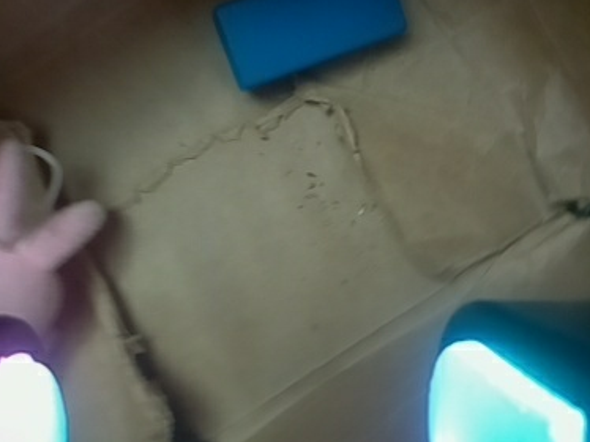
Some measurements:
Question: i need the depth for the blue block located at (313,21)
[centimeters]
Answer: 18.0 cm

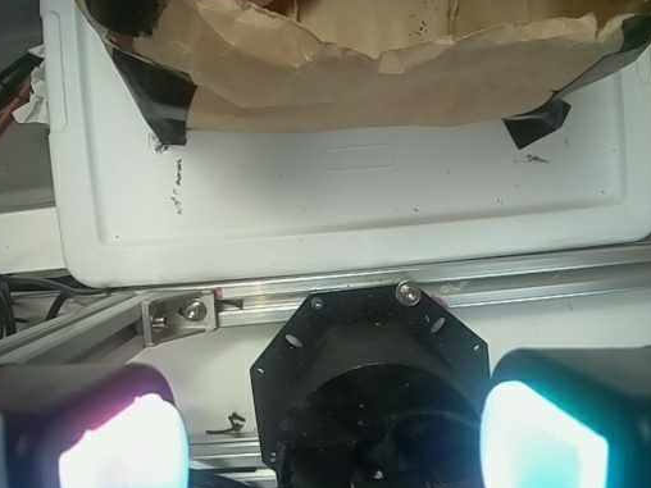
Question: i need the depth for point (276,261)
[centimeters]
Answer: 27.7 cm

